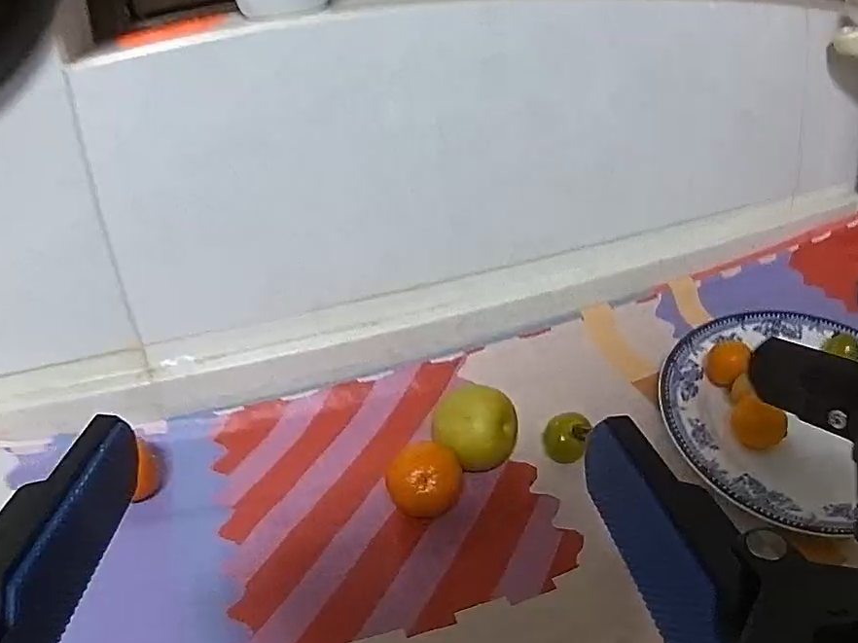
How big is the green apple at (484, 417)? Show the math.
True size ≈ 4.2 cm
Opposite edges: (452, 451), (506, 396)
Size in the image = √((506 - 452)² + (451 - 396)²) = 77 px
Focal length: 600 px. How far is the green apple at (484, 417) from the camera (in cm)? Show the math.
Depth = focal length × true size / size in the image = 600 × 4.2 / 77 = 32.7 cm
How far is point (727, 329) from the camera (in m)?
0.385
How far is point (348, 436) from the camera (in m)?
0.366
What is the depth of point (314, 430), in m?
0.372
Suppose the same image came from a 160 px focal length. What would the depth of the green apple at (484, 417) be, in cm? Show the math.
Depth = focal length × true size / size in the image = 160 × 4.2 / 77 = 8.7 cm
